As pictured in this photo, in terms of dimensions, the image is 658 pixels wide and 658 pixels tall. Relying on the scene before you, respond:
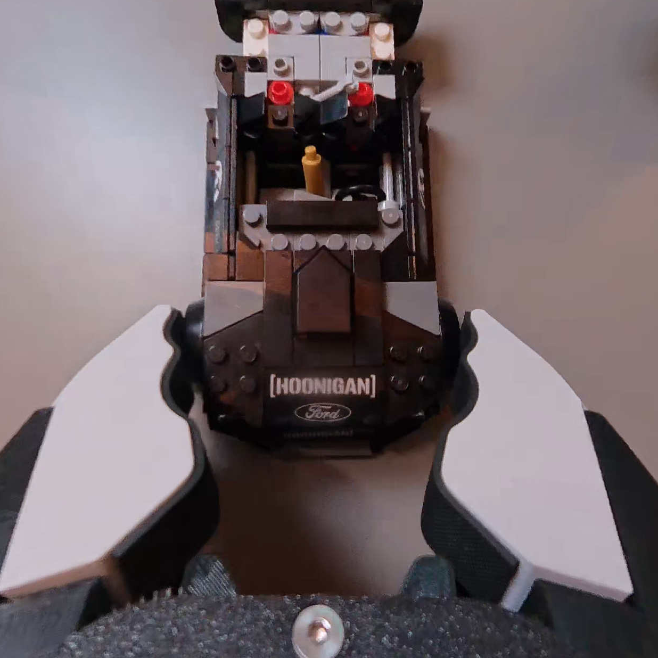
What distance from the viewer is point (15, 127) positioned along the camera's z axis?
0.540ft

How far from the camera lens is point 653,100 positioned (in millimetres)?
155

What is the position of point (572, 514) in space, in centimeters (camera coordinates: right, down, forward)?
(3.8, 2.9, 6.6)

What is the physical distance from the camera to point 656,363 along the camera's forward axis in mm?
139

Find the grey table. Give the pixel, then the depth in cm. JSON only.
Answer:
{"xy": [590, 214], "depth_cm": 14.9}

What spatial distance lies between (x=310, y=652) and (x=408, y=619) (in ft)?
0.042

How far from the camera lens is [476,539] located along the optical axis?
64mm

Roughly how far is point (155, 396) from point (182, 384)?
1.4 centimetres

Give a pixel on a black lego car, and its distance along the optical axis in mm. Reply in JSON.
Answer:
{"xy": [321, 181], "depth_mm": 133}

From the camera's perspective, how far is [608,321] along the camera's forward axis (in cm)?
14.2

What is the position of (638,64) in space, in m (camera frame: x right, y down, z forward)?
(0.111, -0.094, 0.158)

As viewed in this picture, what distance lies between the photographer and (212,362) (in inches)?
4.42

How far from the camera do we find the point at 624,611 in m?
0.055

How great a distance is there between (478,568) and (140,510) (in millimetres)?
53

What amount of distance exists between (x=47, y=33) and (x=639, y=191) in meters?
0.229

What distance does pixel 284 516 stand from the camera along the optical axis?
0.136 m
